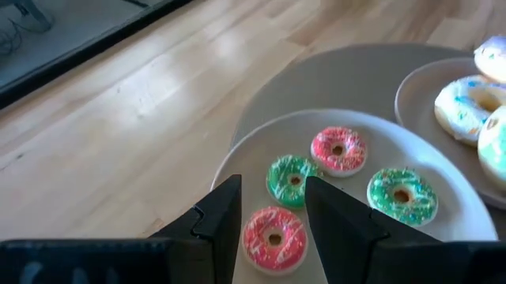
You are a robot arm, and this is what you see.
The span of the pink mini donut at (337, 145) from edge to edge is 48 mm.
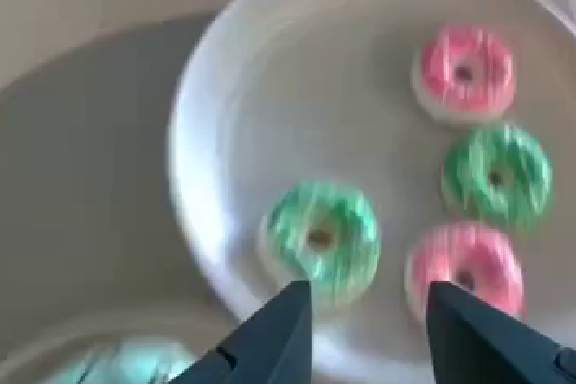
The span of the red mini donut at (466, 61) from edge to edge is 43 mm.
